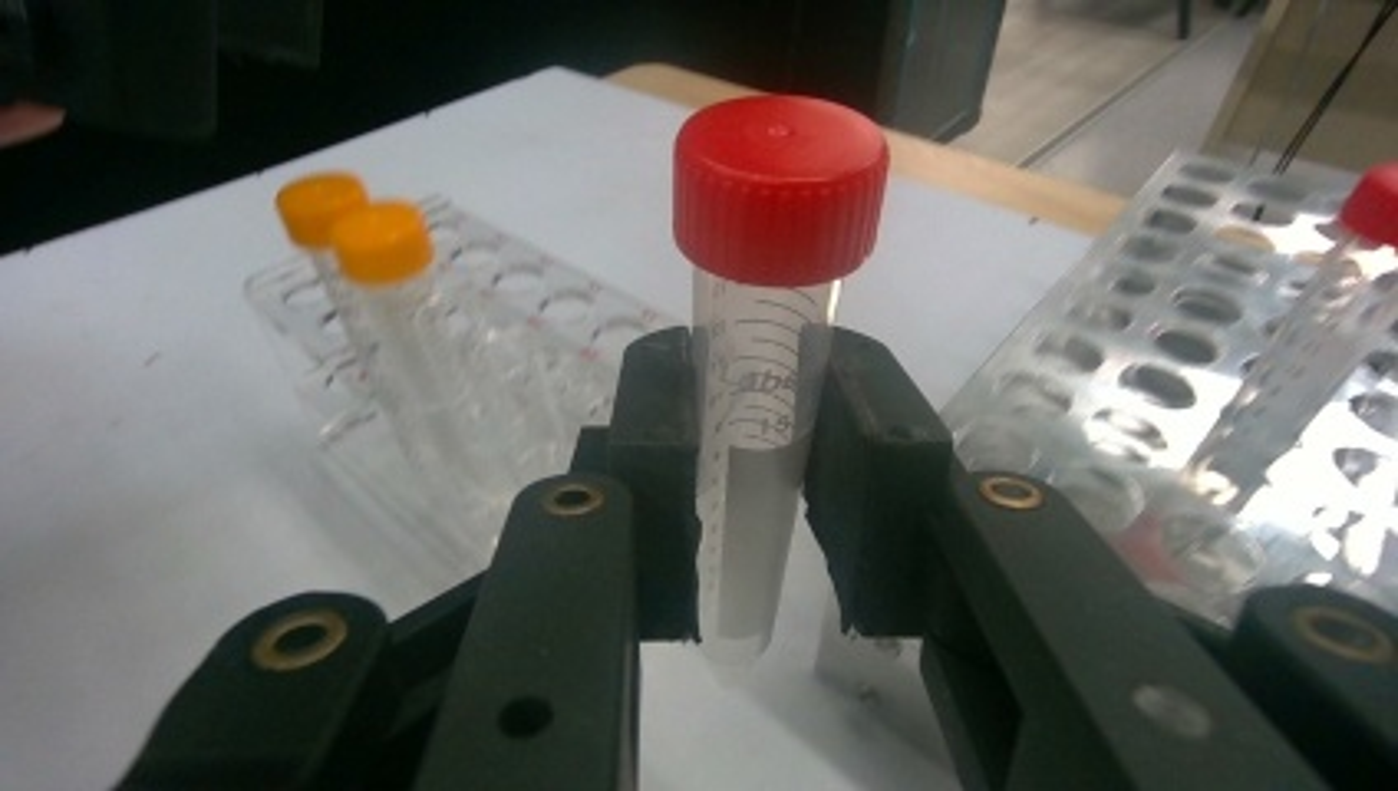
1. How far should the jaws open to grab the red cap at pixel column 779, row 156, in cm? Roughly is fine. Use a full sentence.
The true width of the red cap at pixel column 779, row 156 is 2 centimeters.
